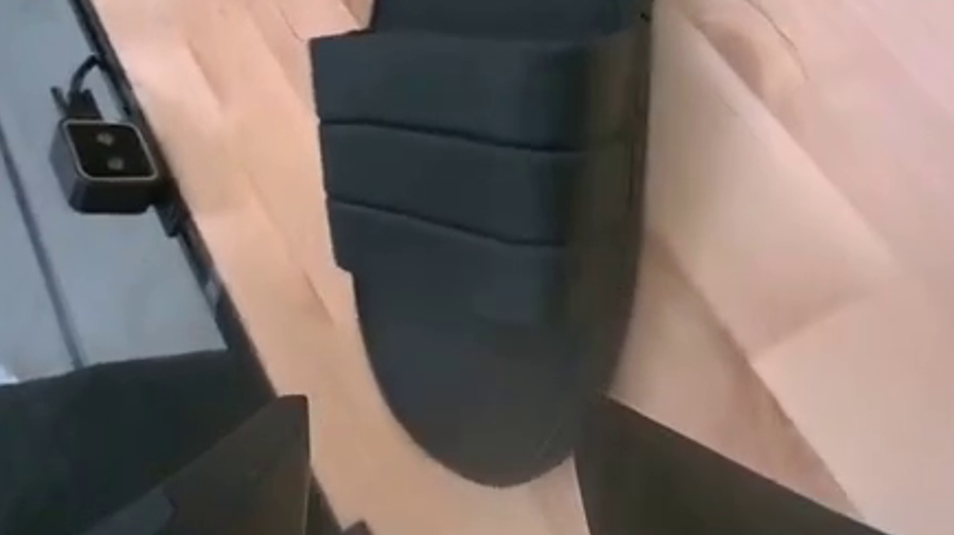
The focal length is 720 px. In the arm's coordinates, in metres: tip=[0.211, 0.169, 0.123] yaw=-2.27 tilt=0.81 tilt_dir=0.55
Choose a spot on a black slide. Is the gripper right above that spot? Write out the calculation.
Black slide: at (485, 93)
Spot straight below the gripper: (753, 319)
Error right in the image ≈ -0.046 m
Error up in the image ≈ 0.061 m
Image right, in the arm's axes = (cos(yaw), sin(yaw)) = (cos(-2.27), sin(-2.27)) = (-0.644, -0.765)
Image up, in the arm's axes = (-sin(yaw), cos(yaw)) = (0.765, -0.644)
Move = error right * image right + error up * image up = -0.046 * (-0.644, -0.765) + 0.061 * (0.765, -0.644) = (0.076, -0.004) m
Goal = tip + move = (0.211, 0.169) + (0.076, -0.004) = (0.287, 0.165) m
Distance to move = sqrt(0.076^2 + (-0.004)^2) = 0.076 m
Lined up (within 0.02 m)? 0.076 >= 0.02, so no
